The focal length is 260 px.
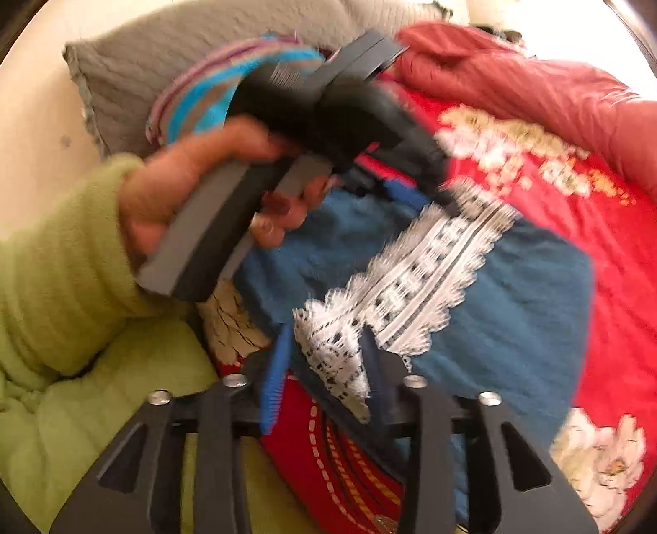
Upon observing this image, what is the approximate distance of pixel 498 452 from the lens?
0.04 meters

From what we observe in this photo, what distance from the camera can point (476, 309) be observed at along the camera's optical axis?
0.15 metres

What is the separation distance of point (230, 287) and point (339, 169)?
0.14m

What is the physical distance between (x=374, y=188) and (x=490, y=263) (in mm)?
115

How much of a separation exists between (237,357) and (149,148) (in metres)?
0.72

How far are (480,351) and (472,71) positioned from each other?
0.75m

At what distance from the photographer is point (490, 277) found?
16.6 cm

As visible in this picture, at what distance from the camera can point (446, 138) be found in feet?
1.25

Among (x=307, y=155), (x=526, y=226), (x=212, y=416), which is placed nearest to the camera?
(x=212, y=416)

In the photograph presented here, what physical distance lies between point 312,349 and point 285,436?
60 millimetres

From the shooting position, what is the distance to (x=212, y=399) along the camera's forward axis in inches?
2.53

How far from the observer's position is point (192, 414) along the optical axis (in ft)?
0.21

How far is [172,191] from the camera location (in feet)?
0.33

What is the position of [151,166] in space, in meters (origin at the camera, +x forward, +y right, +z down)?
(0.099, -0.088, -0.051)

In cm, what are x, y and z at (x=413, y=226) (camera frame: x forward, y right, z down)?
(20.0, 6.9, -3.3)

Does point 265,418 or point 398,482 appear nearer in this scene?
point 265,418

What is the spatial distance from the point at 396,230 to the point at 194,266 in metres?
0.16

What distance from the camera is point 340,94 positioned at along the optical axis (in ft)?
0.32

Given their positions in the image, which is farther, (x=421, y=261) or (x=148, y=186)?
(x=421, y=261)

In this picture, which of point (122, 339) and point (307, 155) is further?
point (122, 339)

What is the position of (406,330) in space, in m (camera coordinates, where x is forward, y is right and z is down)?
(0.148, 0.047, 0.038)

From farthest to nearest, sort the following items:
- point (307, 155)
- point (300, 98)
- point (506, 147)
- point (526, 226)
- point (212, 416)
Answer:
point (506, 147)
point (526, 226)
point (307, 155)
point (300, 98)
point (212, 416)

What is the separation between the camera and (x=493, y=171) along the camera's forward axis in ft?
0.93
